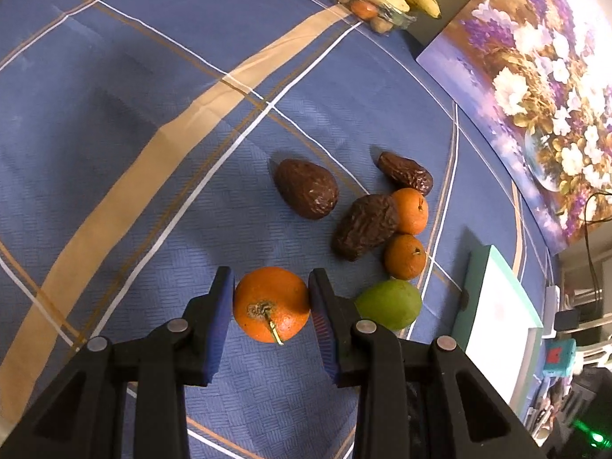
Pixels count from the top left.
[request] Tell me how wide the wrinkled dark brown oblong fruit seen at (306,185) is. Report lengths in m. Reply in plain English.
[reply] The breadth of the wrinkled dark brown oblong fruit seen at (306,185) is about 0.045 meters.
[request] I want to know how far the wrinkled dark brown oblong fruit seen at (306,185) is from the camera. Report lengths in m. Reply in plain English.
[reply] Looking through the camera, the wrinkled dark brown oblong fruit seen at (306,185) is about 0.169 meters away.
